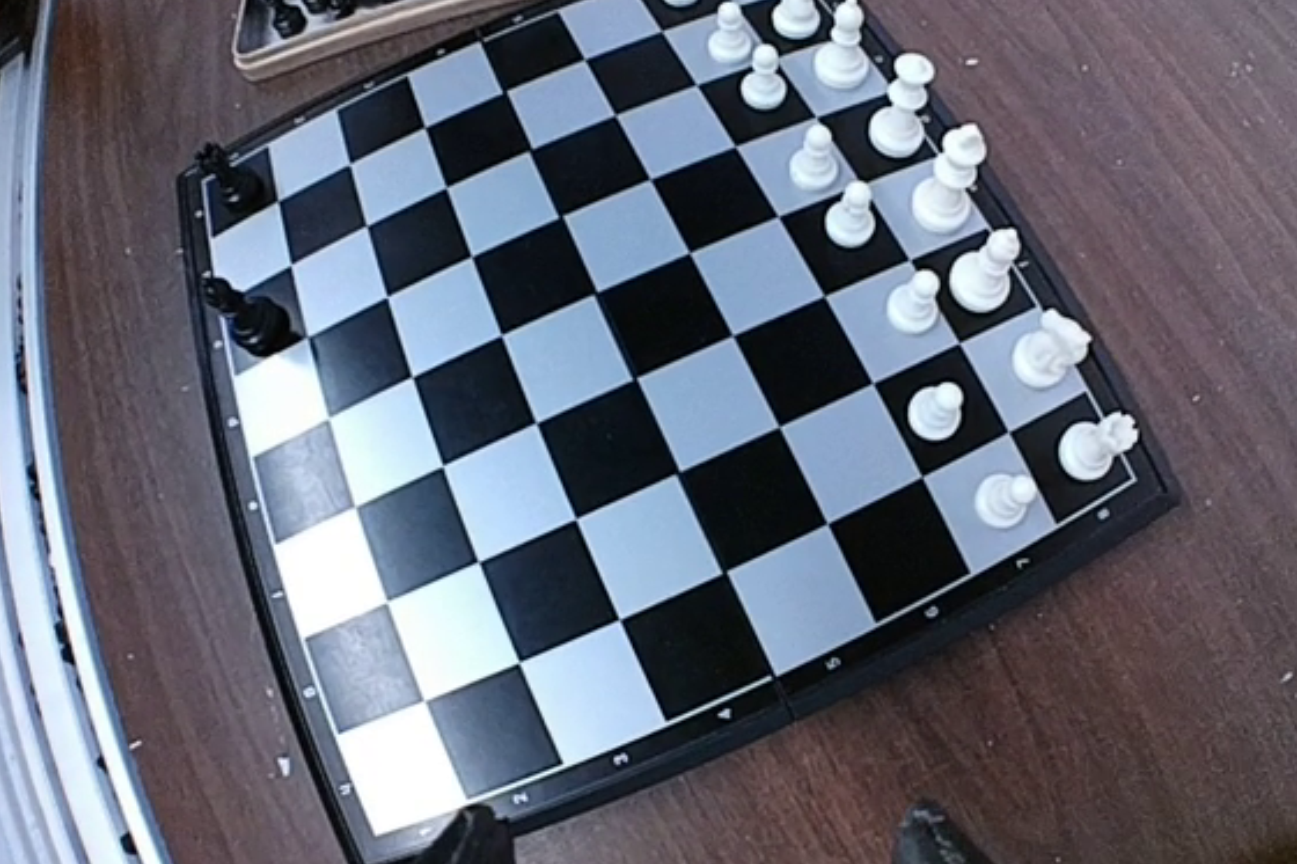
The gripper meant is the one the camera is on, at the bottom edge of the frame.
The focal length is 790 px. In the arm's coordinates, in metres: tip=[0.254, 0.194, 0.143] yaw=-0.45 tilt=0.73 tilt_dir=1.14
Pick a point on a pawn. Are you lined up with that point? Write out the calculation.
Pawn: at (851, 218)
Spot straight below the gripper: (707, 755)
Error right in the picture: about 0.049 m
Error up in the picture: about 0.158 m
Picture right, in the arm's axes = (cos(yaw), sin(yaw)) = (cos(-0.45), sin(-0.45)) = (0.900, -0.435)
Picture up, in the arm's axes = (-sin(yaw), cos(yaw)) = (0.435, 0.900)
Move = error right * picture right + error up * picture up = 0.049 * (0.900, -0.435) + 0.158 * (0.435, 0.900) = (0.113, 0.121) m
New position = tip + move = (0.254, 0.194) + (0.113, 0.121) = (0.367, 0.315) m
Length of the move = sqrt(0.113^2 + 0.121^2) = 0.166 m
Lined up (within 0.02 m)? 0.166 >= 0.02, so no
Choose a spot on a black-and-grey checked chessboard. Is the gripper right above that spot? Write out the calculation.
Black-and-grey checked chessboard: at (589, 499)
Spot straight below the gripper: (707, 755)
Error right in the picture: about -0.032 m
Error up in the picture: about 0.073 m
Picture right, in the arm's axes = (cos(yaw), sin(yaw)) = (cos(-0.45), sin(-0.45)) = (0.900, -0.435)
Picture up, in the arm's axes = (-sin(yaw), cos(yaw)) = (0.435, 0.900)
Move = error right * picture right + error up * picture up = -0.032 * (0.900, -0.435) + 0.073 * (0.435, 0.900) = (0.003, 0.080) m
New position = tip + move = (0.254, 0.194) + (0.003, 0.080) = (0.257, 0.274) m
Length of the move = sqrt(0.003^2 + 0.080^2) = 0.080 m
Lined up (within 0.02 m)? 0.080 >= 0.02, so no
